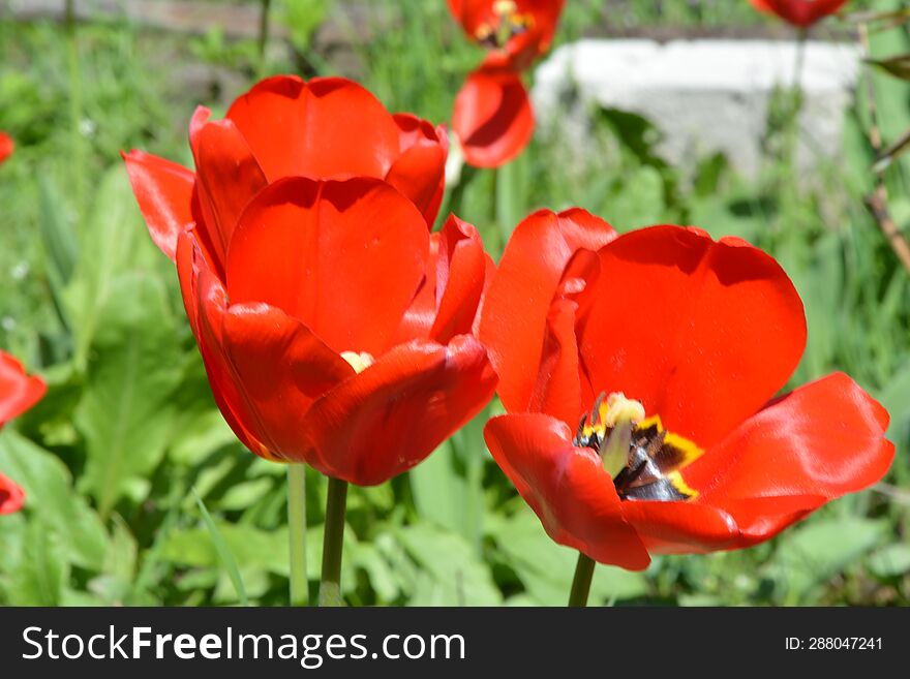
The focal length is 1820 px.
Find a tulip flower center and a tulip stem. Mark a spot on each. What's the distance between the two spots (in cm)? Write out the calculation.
Tulip flower center: at (637, 450), depth ≈ 43.8 cm
Tulip stem: at (297, 532), depth ≈ 44.3 cm
Difference across the image ≈ 8.5 cm
Depth difference = 44.3 - 43.8 = 0.5 cm
Straight-line distance = sqrt(difference across the image^2 + depth difference^2) = sqrt(8.5^2 + 0.5^2) = 8.5 cm
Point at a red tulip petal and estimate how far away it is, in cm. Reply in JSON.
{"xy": [691, 328], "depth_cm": 41.9}
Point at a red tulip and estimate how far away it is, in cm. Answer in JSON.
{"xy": [672, 391], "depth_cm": 42.9}
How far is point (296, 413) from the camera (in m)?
0.387
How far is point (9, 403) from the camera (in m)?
0.503
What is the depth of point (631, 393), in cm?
43.2
